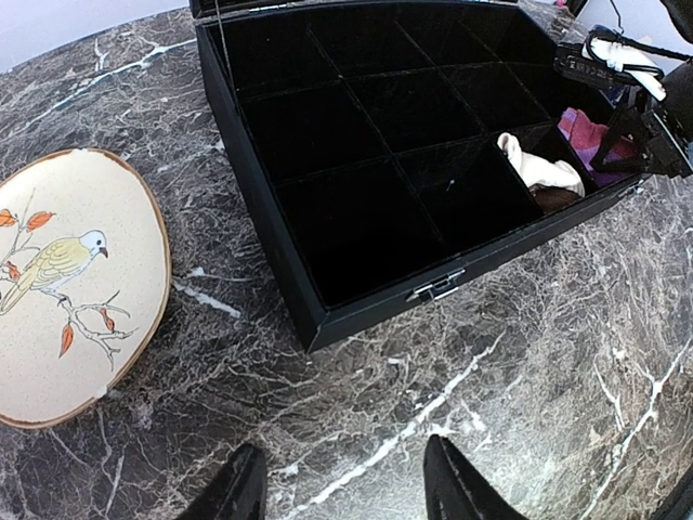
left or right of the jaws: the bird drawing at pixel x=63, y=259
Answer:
left
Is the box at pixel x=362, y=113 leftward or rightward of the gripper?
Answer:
right
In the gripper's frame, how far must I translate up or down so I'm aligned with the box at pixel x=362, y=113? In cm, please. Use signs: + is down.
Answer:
-7.9
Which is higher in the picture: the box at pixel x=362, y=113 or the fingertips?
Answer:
the box at pixel x=362, y=113
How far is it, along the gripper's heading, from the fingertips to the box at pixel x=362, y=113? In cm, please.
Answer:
19.4
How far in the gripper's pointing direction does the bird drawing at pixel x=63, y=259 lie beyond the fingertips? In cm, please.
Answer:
13.2
